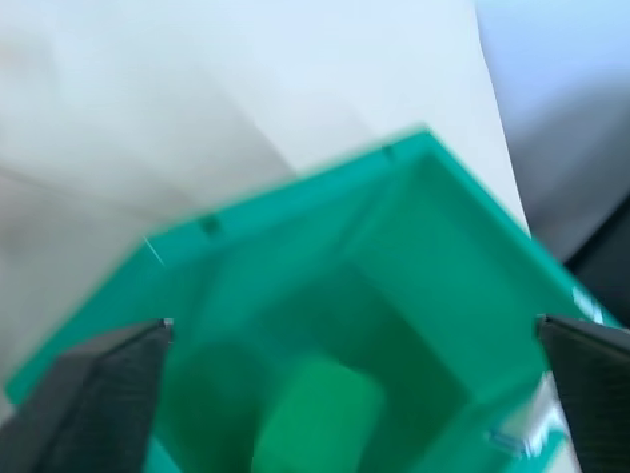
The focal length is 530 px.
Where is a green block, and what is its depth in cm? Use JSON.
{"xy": [317, 429], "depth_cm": 21.0}
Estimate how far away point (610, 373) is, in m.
0.076
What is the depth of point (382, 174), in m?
0.235
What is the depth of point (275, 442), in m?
0.201
